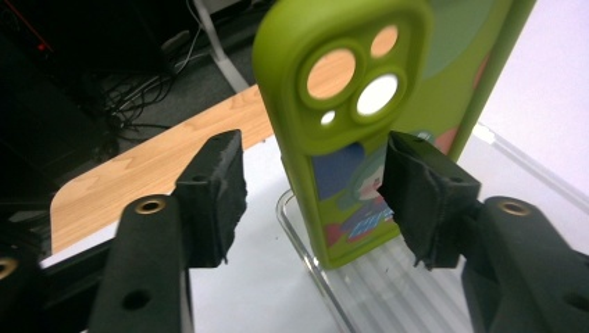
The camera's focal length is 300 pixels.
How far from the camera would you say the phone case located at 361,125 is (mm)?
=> 107 millimetres
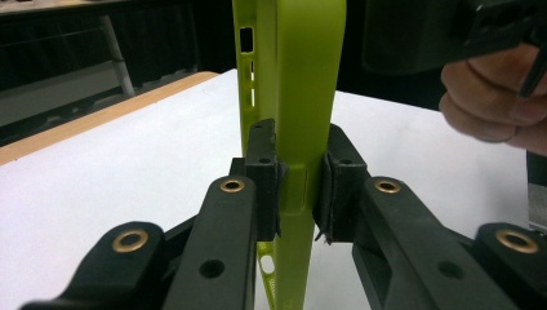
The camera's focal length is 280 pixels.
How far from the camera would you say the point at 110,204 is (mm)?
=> 272 millimetres
